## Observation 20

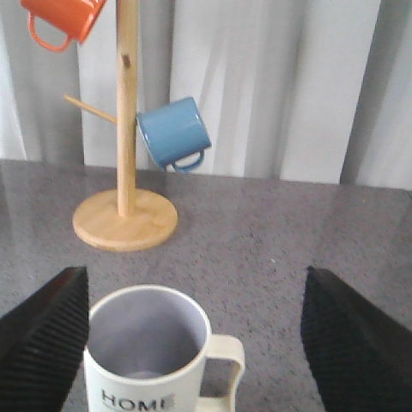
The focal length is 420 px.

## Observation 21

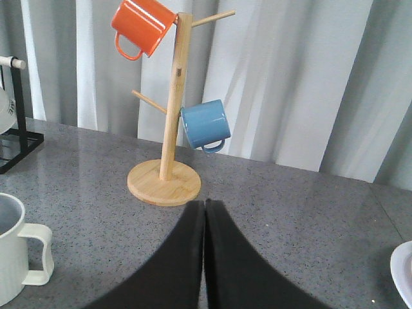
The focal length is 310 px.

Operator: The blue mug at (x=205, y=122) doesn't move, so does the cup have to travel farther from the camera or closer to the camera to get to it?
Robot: Farther.
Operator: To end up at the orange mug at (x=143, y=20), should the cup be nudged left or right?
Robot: Right.
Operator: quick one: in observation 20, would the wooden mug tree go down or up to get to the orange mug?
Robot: Up.
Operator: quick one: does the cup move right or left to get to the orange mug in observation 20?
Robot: Left.
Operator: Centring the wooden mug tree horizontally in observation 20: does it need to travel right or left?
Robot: Right.
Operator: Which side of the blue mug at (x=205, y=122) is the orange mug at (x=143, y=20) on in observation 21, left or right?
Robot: Left.
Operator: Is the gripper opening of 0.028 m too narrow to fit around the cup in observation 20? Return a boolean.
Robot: True
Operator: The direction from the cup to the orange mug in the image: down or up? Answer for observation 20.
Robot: Up.
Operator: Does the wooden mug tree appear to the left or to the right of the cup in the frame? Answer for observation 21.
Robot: Right.
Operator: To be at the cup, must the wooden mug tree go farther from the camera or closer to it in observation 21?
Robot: Closer.
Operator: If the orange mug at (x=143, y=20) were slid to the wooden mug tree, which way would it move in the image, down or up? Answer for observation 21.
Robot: Down.
